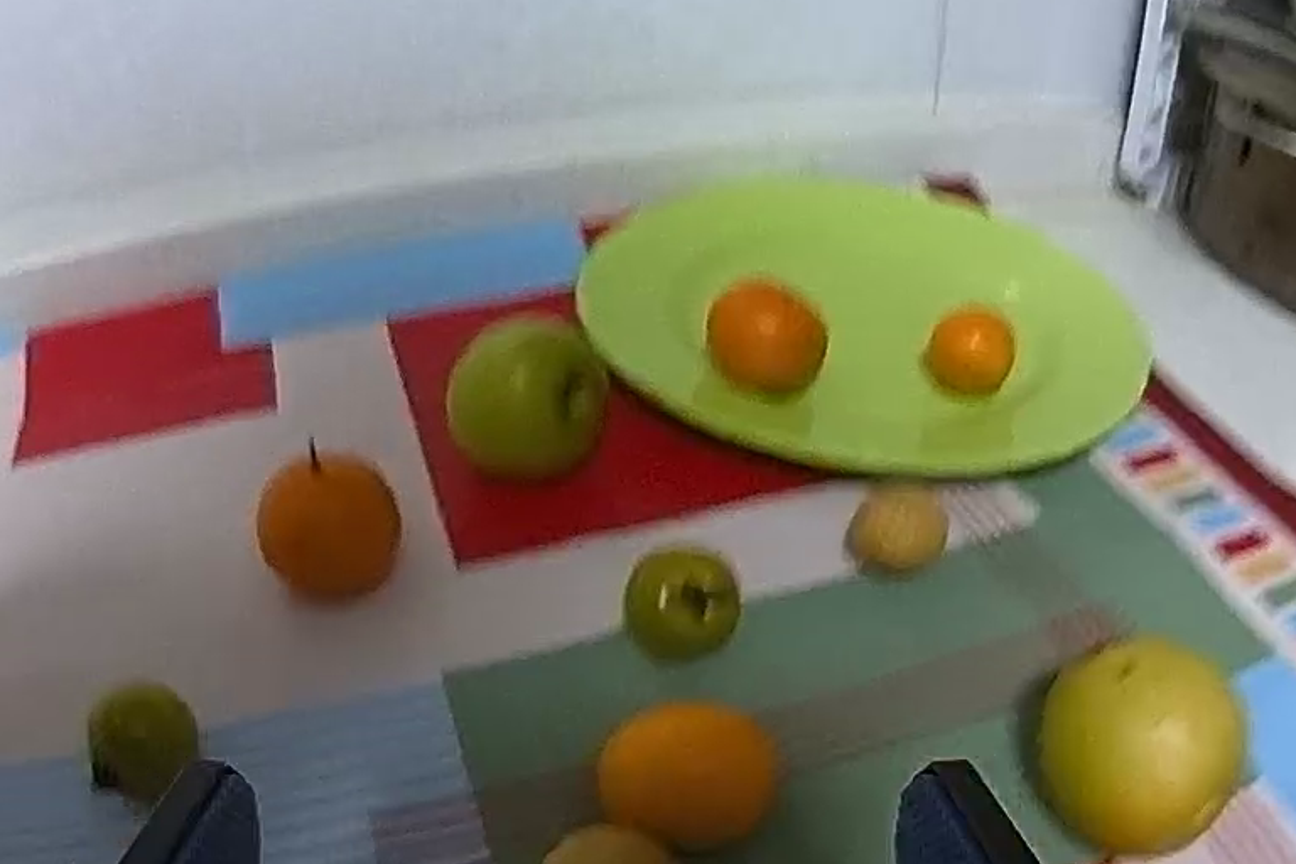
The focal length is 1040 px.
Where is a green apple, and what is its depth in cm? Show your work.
Pixel: (525, 394)
Endpoints: (444, 397), (611, 397)
Span in the image = 611 − 444 = 167 px
True span ≈ 5.1 cm
Depth = focal length × true span / span in the image = 1040 × 5.1 / 167 = 31.8 cm
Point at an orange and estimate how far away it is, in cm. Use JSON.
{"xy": [685, 773], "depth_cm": 20.6}
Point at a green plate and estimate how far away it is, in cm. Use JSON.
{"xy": [1070, 373], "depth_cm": 34.8}
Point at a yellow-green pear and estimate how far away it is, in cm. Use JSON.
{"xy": [1141, 748], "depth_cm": 18.6}
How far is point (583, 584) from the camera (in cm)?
28.9
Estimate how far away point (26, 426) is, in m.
0.361
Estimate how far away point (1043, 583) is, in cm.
28.0
